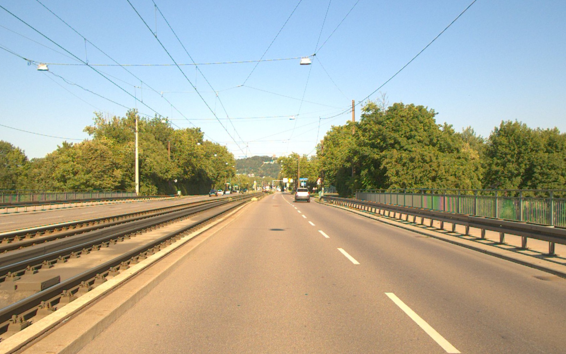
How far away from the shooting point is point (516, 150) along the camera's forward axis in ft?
257

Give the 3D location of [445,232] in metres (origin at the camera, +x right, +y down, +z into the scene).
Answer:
(5.40, 1.76, 18.23)

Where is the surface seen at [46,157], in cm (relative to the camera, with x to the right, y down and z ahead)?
(-3405, -264, 7896)

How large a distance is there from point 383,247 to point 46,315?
9583 millimetres

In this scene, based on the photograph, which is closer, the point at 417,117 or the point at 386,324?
the point at 386,324

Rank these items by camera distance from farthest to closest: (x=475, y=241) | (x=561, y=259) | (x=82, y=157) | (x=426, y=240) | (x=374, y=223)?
(x=82, y=157), (x=374, y=223), (x=426, y=240), (x=475, y=241), (x=561, y=259)

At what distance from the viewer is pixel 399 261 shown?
452 inches

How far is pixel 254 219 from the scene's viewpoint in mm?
25585

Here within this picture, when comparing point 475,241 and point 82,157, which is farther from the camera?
point 82,157

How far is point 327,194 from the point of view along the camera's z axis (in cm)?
6015

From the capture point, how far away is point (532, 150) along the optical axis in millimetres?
78773

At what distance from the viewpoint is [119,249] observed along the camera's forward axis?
1316 centimetres

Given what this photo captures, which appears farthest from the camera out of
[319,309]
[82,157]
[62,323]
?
[82,157]

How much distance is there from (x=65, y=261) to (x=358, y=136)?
180ft

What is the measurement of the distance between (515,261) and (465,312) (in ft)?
18.5

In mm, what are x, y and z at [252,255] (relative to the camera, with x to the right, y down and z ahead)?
(-678, 1654, 12138)

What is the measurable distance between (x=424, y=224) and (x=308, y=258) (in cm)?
1148

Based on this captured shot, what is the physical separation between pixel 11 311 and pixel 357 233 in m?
13.2

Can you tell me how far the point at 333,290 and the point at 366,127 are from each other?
53894 millimetres

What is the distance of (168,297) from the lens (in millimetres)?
7673

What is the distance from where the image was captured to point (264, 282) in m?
8.96

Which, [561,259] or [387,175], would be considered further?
[387,175]

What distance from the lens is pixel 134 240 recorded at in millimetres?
15023
